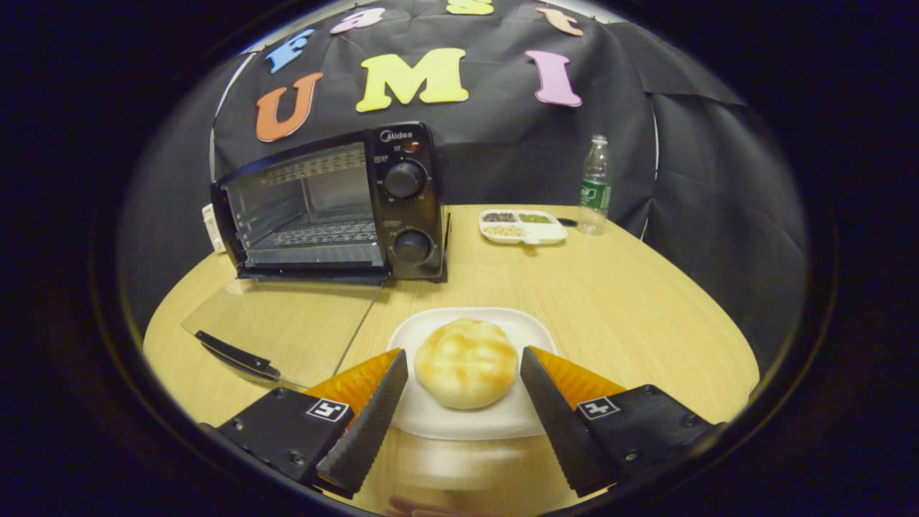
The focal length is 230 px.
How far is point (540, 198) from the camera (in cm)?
68.8
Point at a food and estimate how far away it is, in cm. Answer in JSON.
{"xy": [499, 230], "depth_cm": 39.5}
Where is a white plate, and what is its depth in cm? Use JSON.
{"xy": [537, 232], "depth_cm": 38.1}
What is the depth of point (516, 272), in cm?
30.1
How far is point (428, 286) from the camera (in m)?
0.28
